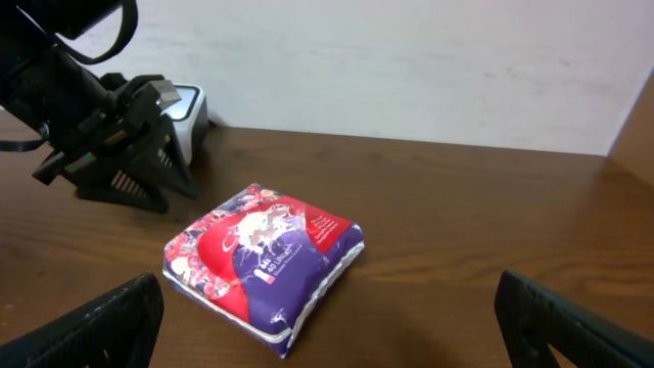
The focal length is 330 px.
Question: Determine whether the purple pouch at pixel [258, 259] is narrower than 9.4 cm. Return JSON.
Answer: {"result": false}

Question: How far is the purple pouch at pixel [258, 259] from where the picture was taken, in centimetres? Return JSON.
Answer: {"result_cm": 25.0}

